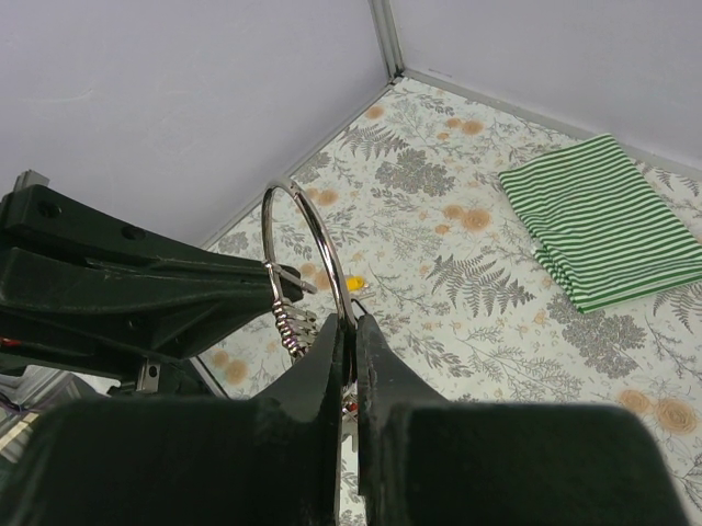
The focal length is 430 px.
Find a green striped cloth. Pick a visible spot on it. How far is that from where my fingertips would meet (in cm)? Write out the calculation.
Where the fingertips would meet: pixel (352, 321), depth: about 14.9 cm
Green striped cloth: pixel (615, 246), depth: about 59.4 cm
Ahead = object depth - fingertip depth = 59.4 - 14.9 = 44.5 cm
Right of the fingertips: about 36.5 cm
Down from the fingertips: about -4.9 cm
Total distance = sqrt(ahead^2 + right^2 + down^2) = sqrt(44.5^2 + 36.5^2 + (-4.9)^2) = 57.8 cm
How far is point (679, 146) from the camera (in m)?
0.642
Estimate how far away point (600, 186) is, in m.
0.649
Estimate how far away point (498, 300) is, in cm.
61.2
